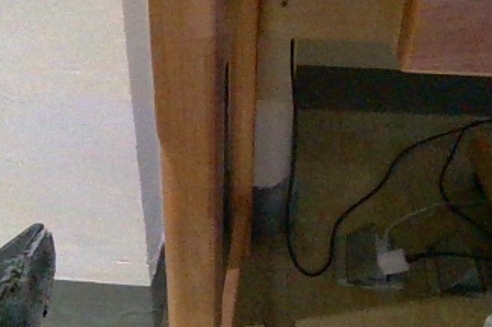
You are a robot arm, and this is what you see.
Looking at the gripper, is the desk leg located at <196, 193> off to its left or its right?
left
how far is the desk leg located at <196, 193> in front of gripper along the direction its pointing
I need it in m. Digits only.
0.24
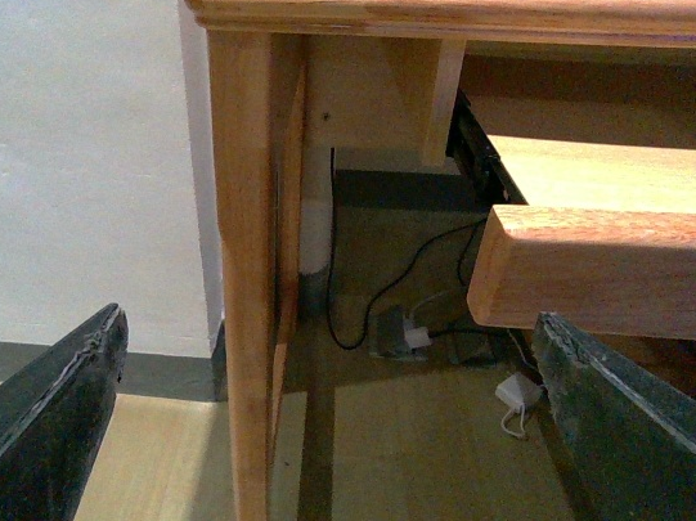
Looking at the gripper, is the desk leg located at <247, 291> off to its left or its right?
left
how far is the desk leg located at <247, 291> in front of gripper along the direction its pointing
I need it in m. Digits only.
0.24
